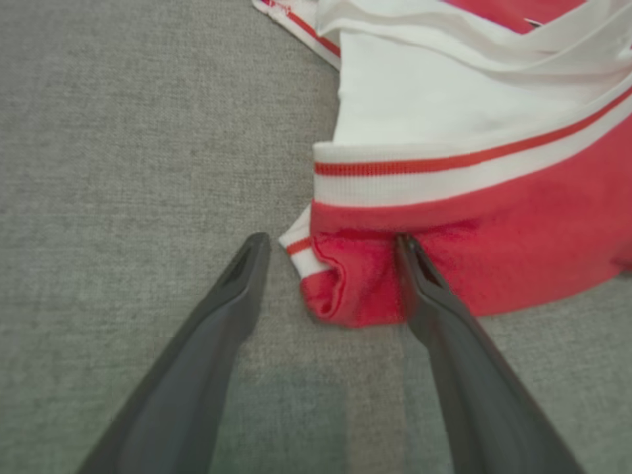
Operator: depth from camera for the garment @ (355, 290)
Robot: Around 0.090 m
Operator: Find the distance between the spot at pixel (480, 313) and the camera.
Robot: Around 0.101 m
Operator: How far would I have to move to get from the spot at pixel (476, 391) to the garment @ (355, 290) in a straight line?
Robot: Around 0.038 m
